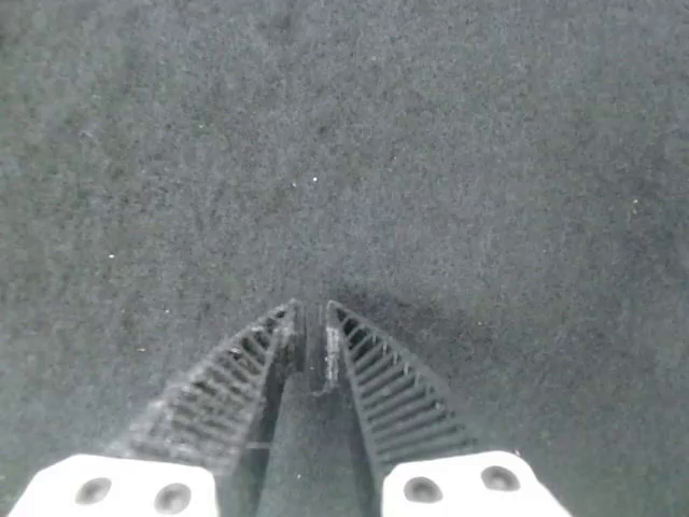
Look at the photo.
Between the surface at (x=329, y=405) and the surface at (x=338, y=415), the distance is 3 millimetres.
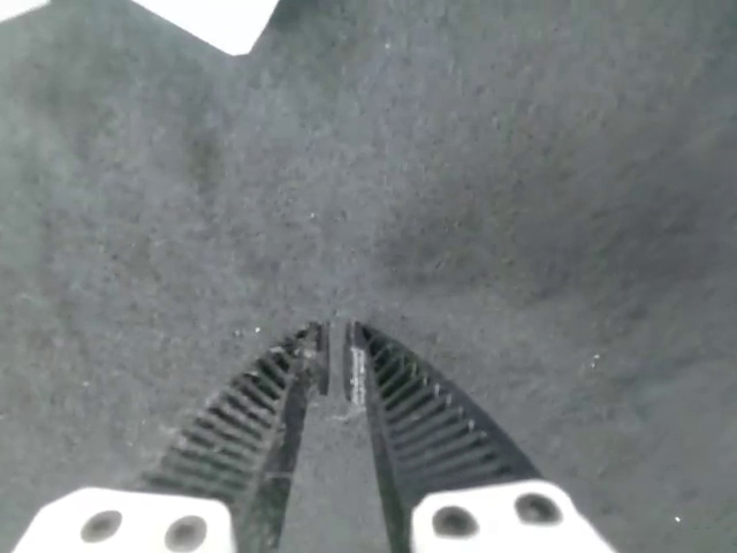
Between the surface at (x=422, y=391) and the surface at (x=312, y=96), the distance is 68 millimetres.
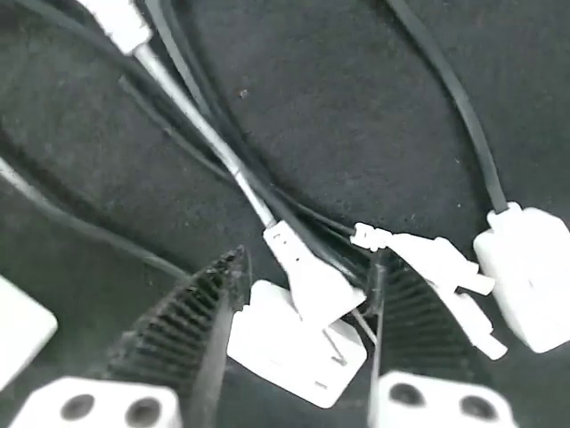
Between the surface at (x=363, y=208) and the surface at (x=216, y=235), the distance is 59 millimetres.
